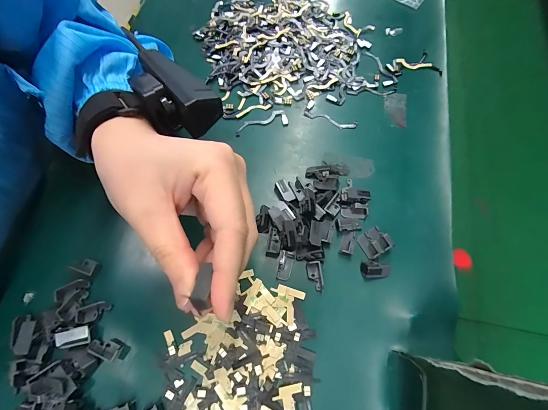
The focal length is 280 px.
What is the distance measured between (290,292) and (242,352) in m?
0.055

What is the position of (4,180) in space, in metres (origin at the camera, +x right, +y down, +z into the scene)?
(-0.191, -0.017, 0.200)

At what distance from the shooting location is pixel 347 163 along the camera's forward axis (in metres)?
0.264

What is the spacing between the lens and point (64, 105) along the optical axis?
0.662 feet

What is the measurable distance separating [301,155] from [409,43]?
0.684 ft

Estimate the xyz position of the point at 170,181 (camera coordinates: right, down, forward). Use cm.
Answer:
(-5.5, -1.3, 14.9)

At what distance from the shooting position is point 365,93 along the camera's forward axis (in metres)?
0.297

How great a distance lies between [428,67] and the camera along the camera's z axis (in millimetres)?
308

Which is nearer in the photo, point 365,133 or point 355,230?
point 355,230

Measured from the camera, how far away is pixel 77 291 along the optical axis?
214 mm

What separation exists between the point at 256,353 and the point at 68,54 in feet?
0.791

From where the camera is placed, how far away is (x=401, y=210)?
24.1 cm

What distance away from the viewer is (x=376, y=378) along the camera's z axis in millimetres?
197

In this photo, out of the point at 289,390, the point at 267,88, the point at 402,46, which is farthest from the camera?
the point at 402,46

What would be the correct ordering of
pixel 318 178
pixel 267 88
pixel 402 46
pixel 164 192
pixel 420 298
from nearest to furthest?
pixel 164 192, pixel 420 298, pixel 318 178, pixel 267 88, pixel 402 46

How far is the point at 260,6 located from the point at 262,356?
37.1 centimetres

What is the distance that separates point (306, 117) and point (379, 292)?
0.577ft

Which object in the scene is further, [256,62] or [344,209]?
[256,62]

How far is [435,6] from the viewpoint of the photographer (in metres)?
0.345

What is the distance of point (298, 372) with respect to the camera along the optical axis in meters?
0.202

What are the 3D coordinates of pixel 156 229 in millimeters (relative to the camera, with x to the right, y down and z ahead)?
(-61, 13, 147)

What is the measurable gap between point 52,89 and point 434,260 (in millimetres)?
311

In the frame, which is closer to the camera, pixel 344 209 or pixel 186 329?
pixel 186 329
